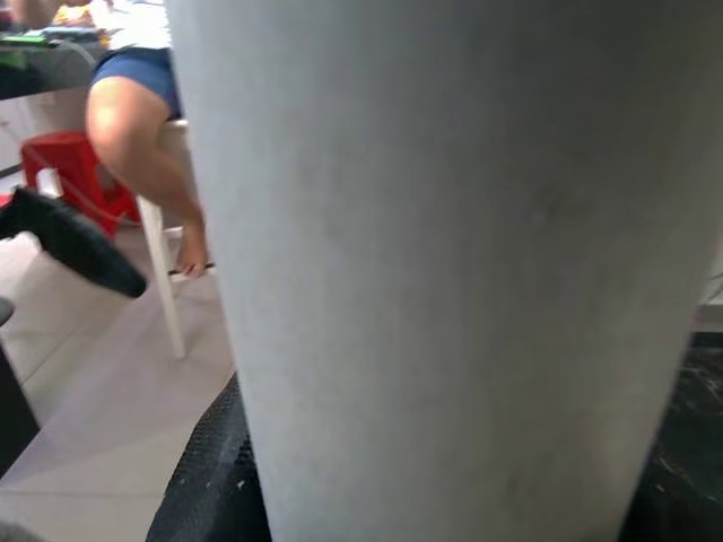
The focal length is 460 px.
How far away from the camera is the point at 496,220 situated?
0.154 ft

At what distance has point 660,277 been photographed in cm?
5.0

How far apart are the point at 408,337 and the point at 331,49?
3.1cm

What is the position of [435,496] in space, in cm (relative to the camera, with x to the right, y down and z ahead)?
(1.0, 3.0, 5.9)

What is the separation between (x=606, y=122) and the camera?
0.045m

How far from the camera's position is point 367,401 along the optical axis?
0.055m

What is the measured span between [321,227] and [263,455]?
0.034 meters

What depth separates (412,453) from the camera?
5.7 centimetres

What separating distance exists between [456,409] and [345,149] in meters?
0.033

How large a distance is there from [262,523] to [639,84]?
0.068m

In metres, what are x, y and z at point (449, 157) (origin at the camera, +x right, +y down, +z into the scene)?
(0.009, -0.011, 0.045)

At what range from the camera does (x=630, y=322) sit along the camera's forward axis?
0.170 ft

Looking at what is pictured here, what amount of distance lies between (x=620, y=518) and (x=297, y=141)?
0.067 m

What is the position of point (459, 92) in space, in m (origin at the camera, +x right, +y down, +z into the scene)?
(0.009, -0.017, 0.044)

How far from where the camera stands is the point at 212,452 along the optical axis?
0.062m

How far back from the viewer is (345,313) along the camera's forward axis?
2.03 inches

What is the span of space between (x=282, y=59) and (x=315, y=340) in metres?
0.030

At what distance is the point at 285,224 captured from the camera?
0.050 m
